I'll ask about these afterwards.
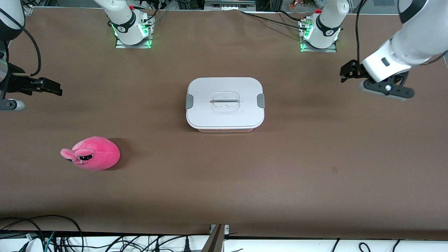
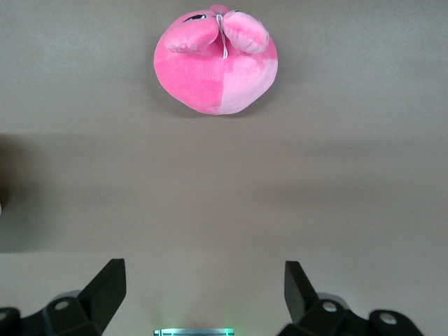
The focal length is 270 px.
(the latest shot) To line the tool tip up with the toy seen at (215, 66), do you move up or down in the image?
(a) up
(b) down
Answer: a
